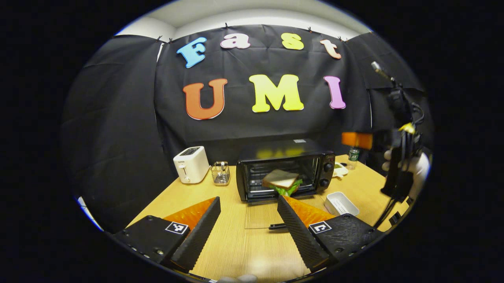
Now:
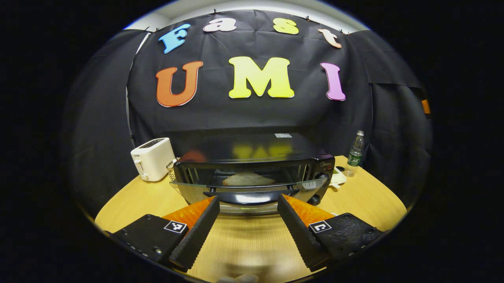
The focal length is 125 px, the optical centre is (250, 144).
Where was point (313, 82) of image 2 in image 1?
[318, 95]
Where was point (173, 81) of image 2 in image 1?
[201, 96]
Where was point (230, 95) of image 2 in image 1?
[253, 109]
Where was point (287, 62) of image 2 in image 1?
[297, 78]
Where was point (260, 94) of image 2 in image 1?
[277, 108]
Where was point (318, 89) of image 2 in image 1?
[322, 100]
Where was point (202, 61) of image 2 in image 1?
[226, 79]
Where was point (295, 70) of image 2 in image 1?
[304, 85]
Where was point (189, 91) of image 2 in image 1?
[218, 106]
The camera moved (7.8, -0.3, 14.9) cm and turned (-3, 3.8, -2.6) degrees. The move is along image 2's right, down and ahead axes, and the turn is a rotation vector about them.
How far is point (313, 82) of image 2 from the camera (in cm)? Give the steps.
Match in image 1: (318, 95)
Lens distortion: too large to triangulate
Depth by eye ≈ 54.3 cm
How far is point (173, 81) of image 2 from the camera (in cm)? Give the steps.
Match in image 1: (201, 96)
Lens distortion: too large to triangulate
Depth by eye ≈ 49.8 cm
